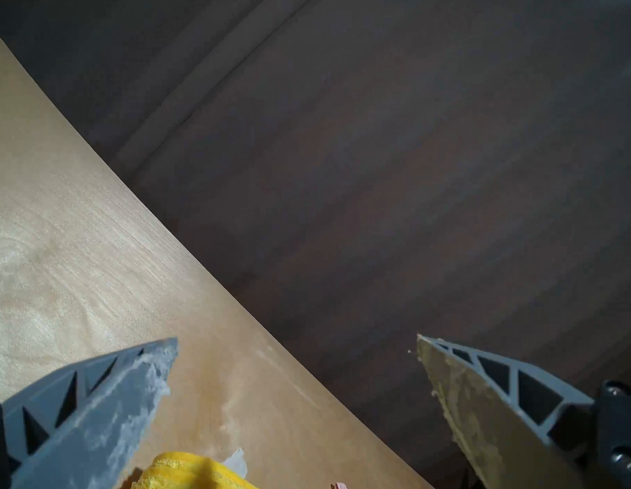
Input: How much distance separates the camera from the spot at pixel (587, 293) (inches)? A rough figure will do.
Output: approximately 37 in
Input: Report the depth value at the spot at pixel (338, 389). Measure in inches. A rough figure will do.
Output: approximately 44 in
Input: Estimate how far the spot at pixel (220, 88) lies from the spot at pixel (227, 83) in the physical scene. Measure in inches. A rough figure will do.
Output: approximately 1 in
Input: Kindly provide the distance between the spot at pixel (379, 358) and the spot at pixel (338, 389). Measure in inches. A rough figure will do.
Output: approximately 7 in
